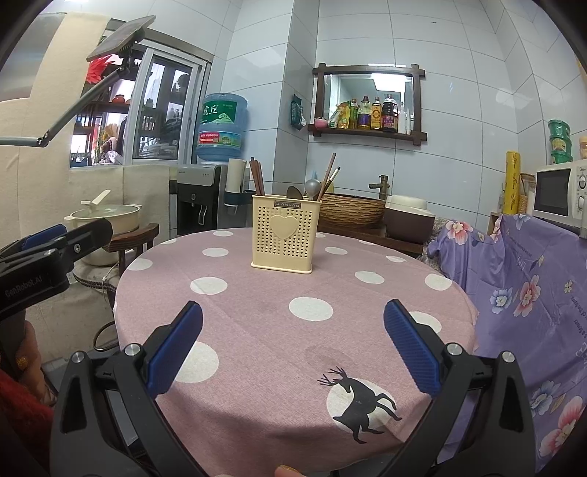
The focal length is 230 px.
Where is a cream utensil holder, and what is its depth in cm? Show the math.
Location: (284, 224)
Edges: (253, 229), (315, 237)
Size in pixels = sqrt((315 - 253)^2 + (237 - 229)^2) = 63 px
Physical size: about 13.2 cm
Distance = focal length * physical size / size in pixels = 230 * 13.2 / 63 = 48.2 cm
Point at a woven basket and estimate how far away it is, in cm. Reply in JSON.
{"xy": [347, 211], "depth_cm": 102.0}
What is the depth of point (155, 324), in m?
0.248
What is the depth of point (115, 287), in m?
0.528
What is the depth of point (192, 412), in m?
0.142
